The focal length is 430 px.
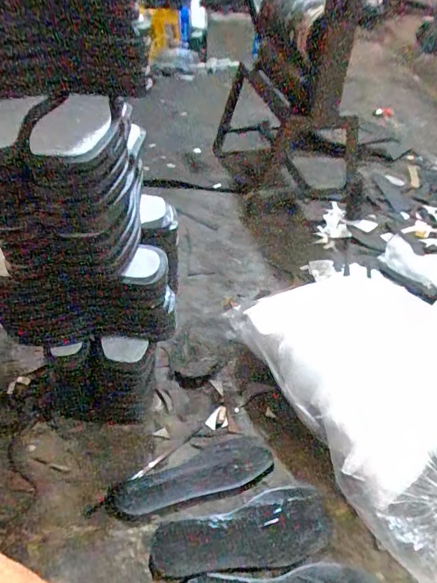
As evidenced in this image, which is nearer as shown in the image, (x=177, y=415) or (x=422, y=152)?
(x=177, y=415)

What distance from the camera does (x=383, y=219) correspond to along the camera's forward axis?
1141 mm

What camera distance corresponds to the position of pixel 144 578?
0.50m

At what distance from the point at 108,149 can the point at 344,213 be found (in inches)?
33.22

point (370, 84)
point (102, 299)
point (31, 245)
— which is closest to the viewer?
point (31, 245)

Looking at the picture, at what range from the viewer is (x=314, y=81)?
1.01 m

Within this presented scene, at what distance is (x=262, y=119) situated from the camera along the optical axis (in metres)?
1.32

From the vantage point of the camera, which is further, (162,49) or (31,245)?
(162,49)

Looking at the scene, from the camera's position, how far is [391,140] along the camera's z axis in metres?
1.46

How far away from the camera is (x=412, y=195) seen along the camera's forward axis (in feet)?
4.06

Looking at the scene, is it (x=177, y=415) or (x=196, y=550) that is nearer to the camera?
(x=196, y=550)

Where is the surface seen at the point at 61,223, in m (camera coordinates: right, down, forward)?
(-0.170, -0.074, 0.465)

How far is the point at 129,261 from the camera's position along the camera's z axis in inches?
20.53

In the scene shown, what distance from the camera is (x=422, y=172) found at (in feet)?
4.31

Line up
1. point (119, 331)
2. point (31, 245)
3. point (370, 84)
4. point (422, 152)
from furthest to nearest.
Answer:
point (370, 84) > point (422, 152) > point (119, 331) > point (31, 245)

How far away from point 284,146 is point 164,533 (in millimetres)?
1003

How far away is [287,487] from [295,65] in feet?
3.18

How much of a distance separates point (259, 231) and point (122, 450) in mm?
615

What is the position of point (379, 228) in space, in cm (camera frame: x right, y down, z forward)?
(42.9, -16.8, 112.1)

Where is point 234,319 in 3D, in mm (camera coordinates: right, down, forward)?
(30, 53, 817)

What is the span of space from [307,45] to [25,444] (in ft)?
3.14

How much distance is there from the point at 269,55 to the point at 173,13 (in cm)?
56.9

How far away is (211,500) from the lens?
0.58 meters
